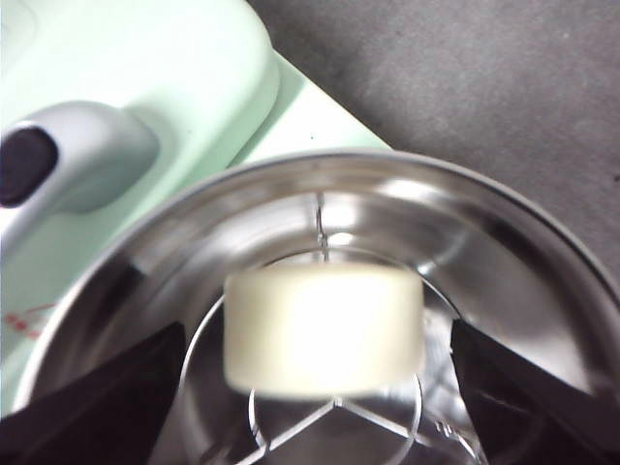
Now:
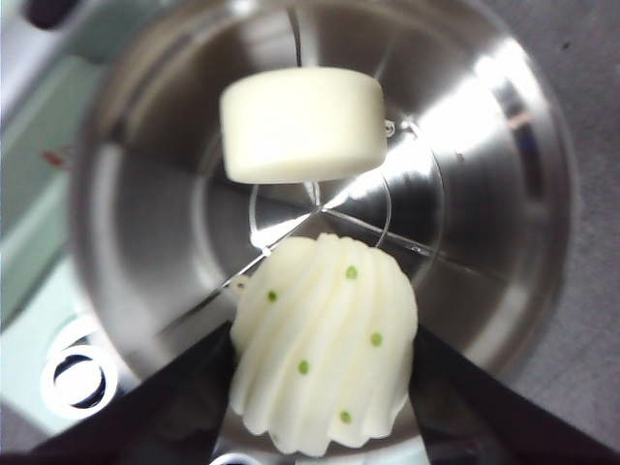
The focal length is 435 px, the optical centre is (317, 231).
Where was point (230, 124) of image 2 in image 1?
[232, 333]
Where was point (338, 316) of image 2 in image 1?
out of view
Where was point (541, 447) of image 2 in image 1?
on the gripper
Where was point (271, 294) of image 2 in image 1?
out of view
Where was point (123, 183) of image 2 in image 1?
hidden
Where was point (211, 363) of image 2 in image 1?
on the gripper
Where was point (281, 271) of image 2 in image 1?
out of view
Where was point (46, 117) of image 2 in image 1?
[13, 281]
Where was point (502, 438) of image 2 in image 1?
on the gripper
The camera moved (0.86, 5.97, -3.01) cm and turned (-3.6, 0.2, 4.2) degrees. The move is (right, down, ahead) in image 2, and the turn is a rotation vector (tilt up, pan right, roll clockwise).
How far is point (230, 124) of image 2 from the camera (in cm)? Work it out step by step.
Match in image 1: (232, 333)
Lens distortion: small
With the camera's turn undone = (232, 333) rotated by (3.6, -0.2, -4.2) degrees = (238, 311)
Shift in y = 311 - 124 = 187 px
Pixels from centre = 311 - 231 = 80 px
Depth = (focal length × move down - pixels from centre × move ahead) / shift = (435 × 5.97 - 80 × (-3.01)) / 187 = (2596.95 - (-240.8)) / 187 = 2837.75 / 187 = 15.2 cm
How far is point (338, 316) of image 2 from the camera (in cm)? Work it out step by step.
Match in image 1: out of view, so can't triangulate
Depth ≈ 10.1 cm
